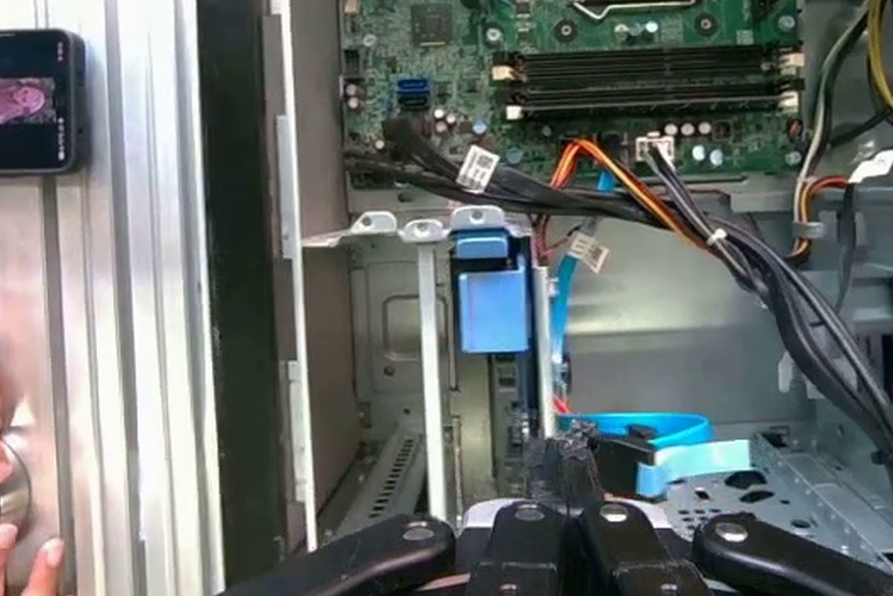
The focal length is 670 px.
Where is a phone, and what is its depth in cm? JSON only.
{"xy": [26, 101], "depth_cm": 36.4}
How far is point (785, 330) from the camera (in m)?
0.267
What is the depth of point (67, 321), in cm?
37.8
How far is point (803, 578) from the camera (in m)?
0.096
